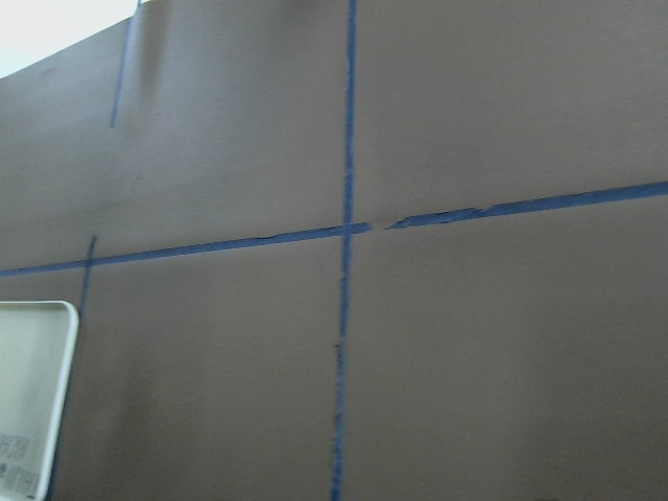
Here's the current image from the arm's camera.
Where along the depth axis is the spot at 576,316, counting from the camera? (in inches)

14.2 inches

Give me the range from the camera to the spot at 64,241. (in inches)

27.9 inches

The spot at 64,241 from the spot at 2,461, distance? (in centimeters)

31.1 centimeters

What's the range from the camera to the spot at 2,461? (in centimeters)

65.2 centimeters

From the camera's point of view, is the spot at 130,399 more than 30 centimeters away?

Yes

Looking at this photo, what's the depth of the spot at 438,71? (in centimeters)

46.8 centimeters

